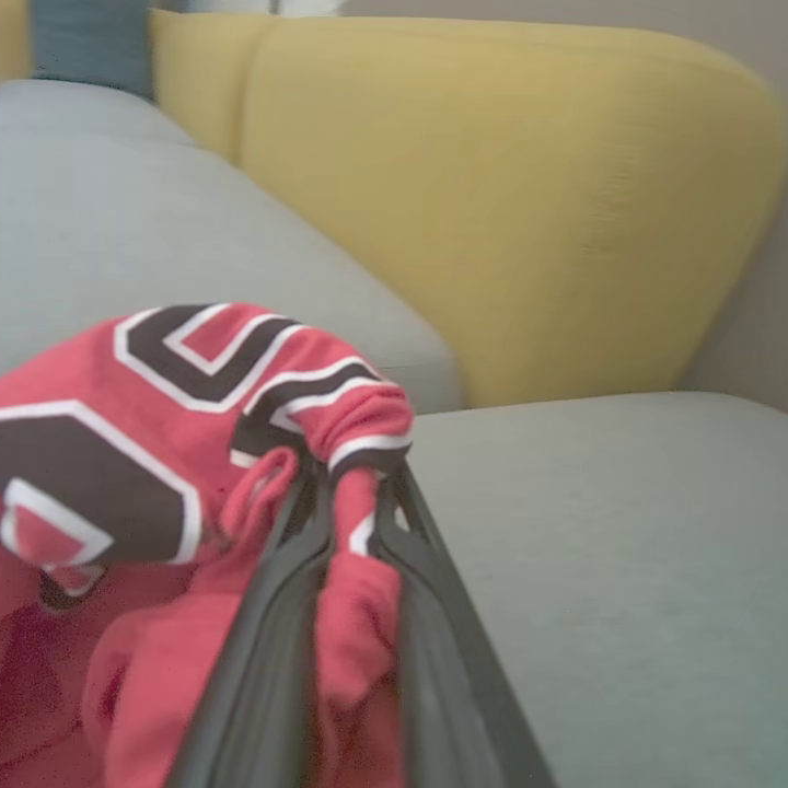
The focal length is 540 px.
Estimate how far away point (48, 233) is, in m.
0.59
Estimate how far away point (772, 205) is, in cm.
59.6
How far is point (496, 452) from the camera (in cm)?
36.3
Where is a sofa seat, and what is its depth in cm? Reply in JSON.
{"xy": [102, 222], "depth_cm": 64.0}
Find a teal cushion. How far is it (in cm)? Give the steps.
Position in the image: (87, 31)
Endpoints: (34, 49), (149, 49)
Size in the image = 149 - 34 = 115 px
Physical size ≈ 42.5 cm
Distance = focal length × physical size / size in the image = 540 × 42.5 / 115 = 199.6 cm
